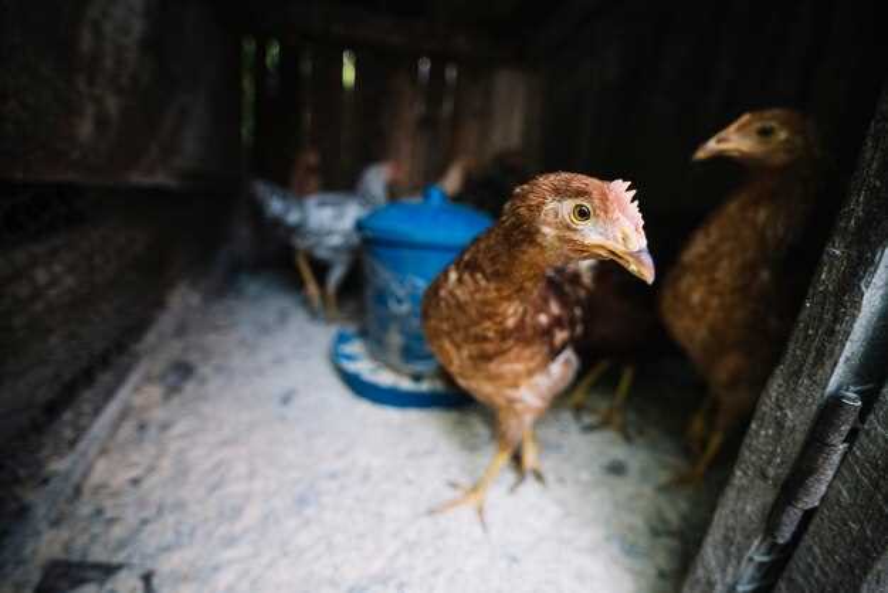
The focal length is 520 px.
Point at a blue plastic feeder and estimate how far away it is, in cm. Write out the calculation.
Location: (402, 288)
Opposite edges: (387, 402), (427, 189)
Size in pixels = sqrt((427 - 387)^2 + (402 - 189)^2) = 217 px
Physical size ≈ 30.0 cm
Depth = focal length * physical size / size in pixels = 520 * 30.0 / 217 = 71.9 cm
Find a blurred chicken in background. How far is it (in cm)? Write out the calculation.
Location: (745, 271)
Opposite edges: (694, 481), (782, 109)
Size in pixels = sqrt((782 - 694)^2 + (481 - 109)^2) = 382 px
Physical size ≈ 40.3 cm
Depth = focal length * physical size / size in pixels = 520 * 40.3 / 382 = 54.9 cm
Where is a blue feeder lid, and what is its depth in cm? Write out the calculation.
Location: (426, 222)
Opposite edges: (358, 223), (492, 222)
Size in pixels = sqrt((492 - 358)^2 + (223 - 222)^2) = 134 px
Physical size ≈ 17.9 cm
Depth = focal length * physical size / size in pixels = 520 * 17.9 / 134 = 69.5 cm
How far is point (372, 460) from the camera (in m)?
0.644
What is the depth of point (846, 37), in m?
0.570
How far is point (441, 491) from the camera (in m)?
0.610
